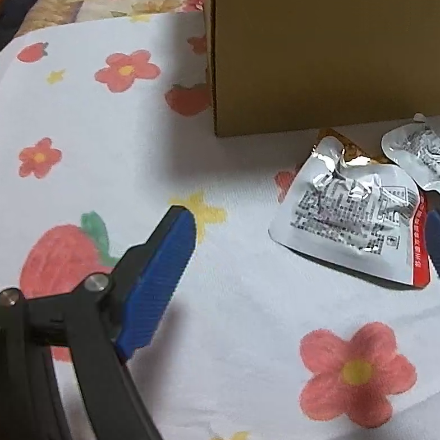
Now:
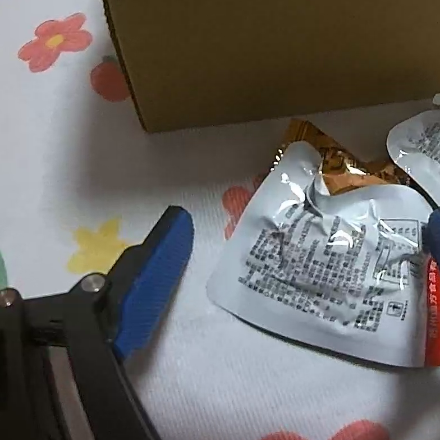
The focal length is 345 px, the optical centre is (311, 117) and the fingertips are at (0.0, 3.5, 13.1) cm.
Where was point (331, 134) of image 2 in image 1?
[348, 136]
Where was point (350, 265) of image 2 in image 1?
[363, 209]
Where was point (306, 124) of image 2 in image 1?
[331, 130]
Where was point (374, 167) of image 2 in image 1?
[374, 158]
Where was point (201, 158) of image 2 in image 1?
[258, 154]
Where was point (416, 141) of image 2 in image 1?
[401, 143]
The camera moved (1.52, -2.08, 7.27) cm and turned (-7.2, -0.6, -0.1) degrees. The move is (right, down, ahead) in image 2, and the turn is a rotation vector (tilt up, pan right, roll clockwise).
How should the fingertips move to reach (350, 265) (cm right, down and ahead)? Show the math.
In image 1: (363, 209)
Lens distortion: large, but it mostly cancels out here
Corrected for the turn = (363, 209) rotated by (7.2, 0.6, 0.1) degrees = (365, 164)
Parallax in y = 164 - 265 = -101 px
Pixels from centre = 164 - 117 = 47 px
Depth = (focal length × move down - pixels from centre × move ahead) / parallax = (345 × (-2.08) - 47 × 7.27) / (-101) = (-717.6 - 341.69) / (-101) = -1059.29 / (-101) = 10.5 cm
Right of the camera ≈ 1.3 cm
Down from the camera ≈ 4.8 cm
From the fingertips = (right, down, depth) - fingertips = (1.3, 4.8, 10.5) - (0.0, 3.5, 13.1) = (1.3, 1.3, -2.6) cm
Would the fingertips close on that exact spot? maybe
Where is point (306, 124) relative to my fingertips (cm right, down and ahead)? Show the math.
In image 1: (331, 130)
Lens distortion: small
Corrected for the turn = (331, 130) rotated by (7.2, 0.6, 0.1) degrees = (335, 87)
Parallax in y = 87 - 124 = -37 px
Pixels from centre = 87 - 117 = -30 px
Depth = (focal length × move down - pixels from centre × move ahead) / parallax = (345 × (-2.08) - (-30) × 7.27) / (-37) = (-717.6 - (-218.1)) / (-37) = -499.5 / (-37) = 13.5 cm
Right of the camera = (x - centre x) × depth / focal length = (306 - 311) × 13.5 / 345 = -0.2 cm
Down from the camera = (y - centre y) × depth / focal length = (124 - 117) × 13.5 / 345 = 0.3 cm
From the fingertips = (right, down, depth) - fingertips = (-0.2, 0.3, 13.5) - (0.0, 3.5, 13.1) = (-0.2, -3.2, 0.4) cm
Would the fingertips close on that exact spot? no
